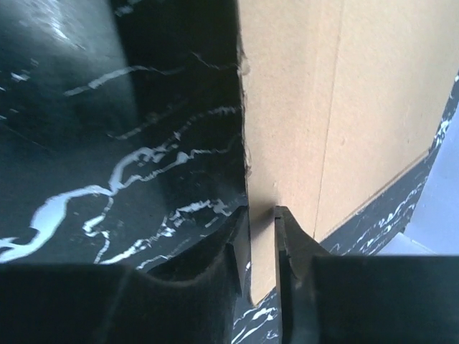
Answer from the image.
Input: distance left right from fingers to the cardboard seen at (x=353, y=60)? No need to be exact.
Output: right 43 mm
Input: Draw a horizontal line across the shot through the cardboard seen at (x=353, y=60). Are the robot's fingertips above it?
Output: no
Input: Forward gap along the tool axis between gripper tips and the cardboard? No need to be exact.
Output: about 45 mm
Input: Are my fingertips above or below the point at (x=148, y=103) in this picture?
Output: below
